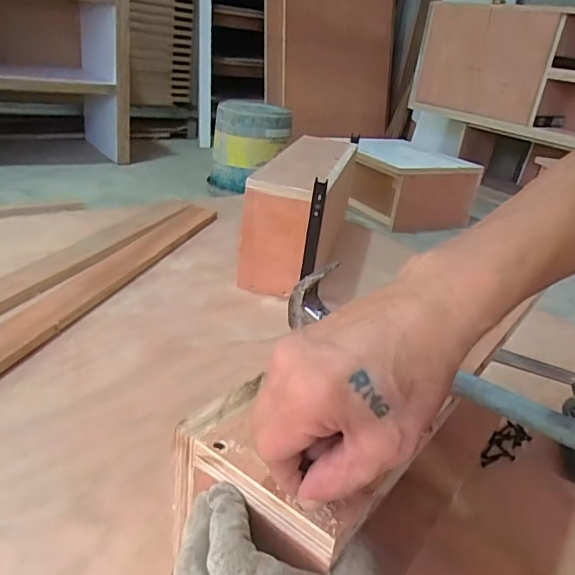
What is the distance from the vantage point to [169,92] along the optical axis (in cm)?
243.1

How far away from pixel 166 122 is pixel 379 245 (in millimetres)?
1624

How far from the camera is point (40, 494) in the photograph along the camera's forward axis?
0.542 metres

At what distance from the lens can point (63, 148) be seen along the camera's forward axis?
222.0cm

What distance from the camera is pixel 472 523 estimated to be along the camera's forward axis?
564 millimetres

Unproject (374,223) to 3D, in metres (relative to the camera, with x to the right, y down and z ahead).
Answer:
(0.298, -0.220, 1.717)

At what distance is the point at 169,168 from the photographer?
80.93 inches

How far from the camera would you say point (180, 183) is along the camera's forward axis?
1.877m

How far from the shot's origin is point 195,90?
2.487m

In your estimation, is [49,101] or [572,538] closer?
[572,538]

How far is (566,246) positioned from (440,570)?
390 millimetres

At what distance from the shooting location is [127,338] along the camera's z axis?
80.5 centimetres

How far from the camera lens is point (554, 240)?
0.250 meters

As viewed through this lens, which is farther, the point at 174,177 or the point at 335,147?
the point at 174,177

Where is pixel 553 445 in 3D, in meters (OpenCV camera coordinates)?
(0.363, 0.216, 0.687)

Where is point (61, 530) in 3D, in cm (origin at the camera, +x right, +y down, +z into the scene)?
(-22.2, 23.8, 50.8)

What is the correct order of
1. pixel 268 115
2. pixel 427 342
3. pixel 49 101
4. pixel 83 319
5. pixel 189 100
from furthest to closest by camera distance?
pixel 189 100 → pixel 49 101 → pixel 268 115 → pixel 83 319 → pixel 427 342

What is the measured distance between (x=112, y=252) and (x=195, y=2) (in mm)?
1840

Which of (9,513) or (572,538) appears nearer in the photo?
(9,513)

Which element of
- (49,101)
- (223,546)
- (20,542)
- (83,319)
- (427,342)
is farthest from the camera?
(49,101)

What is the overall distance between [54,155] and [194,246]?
144.5 cm

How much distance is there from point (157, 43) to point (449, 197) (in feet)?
4.955

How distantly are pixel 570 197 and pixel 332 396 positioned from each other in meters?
0.163
